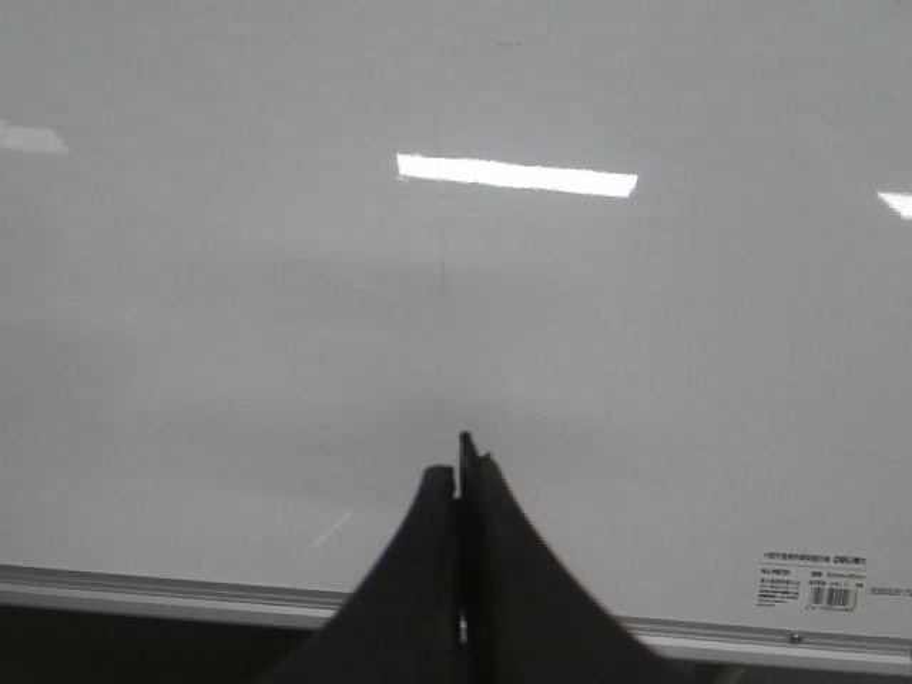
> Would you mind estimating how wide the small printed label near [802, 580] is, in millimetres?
Maybe 28 mm.
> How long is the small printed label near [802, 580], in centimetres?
I'd say 5 cm.
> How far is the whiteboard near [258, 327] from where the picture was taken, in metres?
0.30 m, roughly.
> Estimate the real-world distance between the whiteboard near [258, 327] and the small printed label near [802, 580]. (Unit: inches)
I'd say 11 in.
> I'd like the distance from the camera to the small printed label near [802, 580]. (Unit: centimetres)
That's 32 cm.
